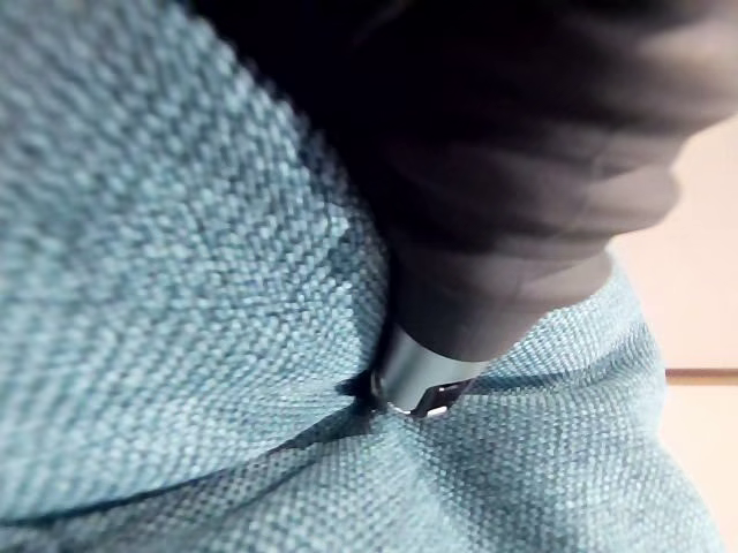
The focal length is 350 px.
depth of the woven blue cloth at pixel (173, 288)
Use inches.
The depth is 2.3 in.
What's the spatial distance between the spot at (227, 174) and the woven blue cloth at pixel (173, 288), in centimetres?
They're about 2.1 cm apart.
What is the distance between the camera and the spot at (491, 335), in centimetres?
Depth: 7.3 cm.
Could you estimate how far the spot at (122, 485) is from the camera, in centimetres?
The camera is 6.3 cm from the spot at (122, 485).
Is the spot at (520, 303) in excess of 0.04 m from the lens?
yes
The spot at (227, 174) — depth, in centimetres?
Around 5.6 cm.
